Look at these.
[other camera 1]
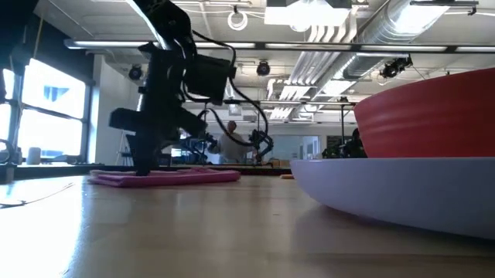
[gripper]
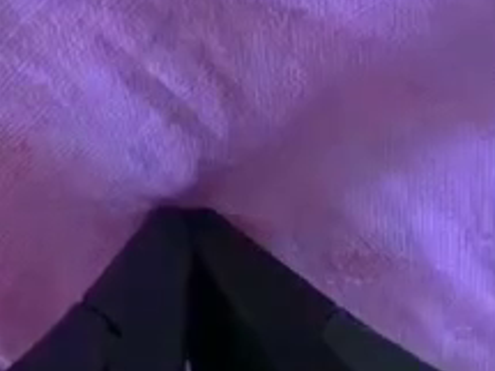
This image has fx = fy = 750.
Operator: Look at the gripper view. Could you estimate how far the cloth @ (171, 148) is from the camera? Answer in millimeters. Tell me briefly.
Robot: The camera is 103 mm from the cloth @ (171, 148).
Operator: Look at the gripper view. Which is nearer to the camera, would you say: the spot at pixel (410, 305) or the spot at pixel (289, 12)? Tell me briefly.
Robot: I'd say the spot at pixel (289, 12).
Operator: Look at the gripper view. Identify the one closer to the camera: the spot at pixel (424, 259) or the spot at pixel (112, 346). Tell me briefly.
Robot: The spot at pixel (112, 346), it seems.
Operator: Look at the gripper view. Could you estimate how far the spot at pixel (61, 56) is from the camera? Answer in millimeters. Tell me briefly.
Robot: Maybe 95 mm.
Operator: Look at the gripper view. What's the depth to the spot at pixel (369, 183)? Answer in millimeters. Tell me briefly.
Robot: Looks like 109 mm.
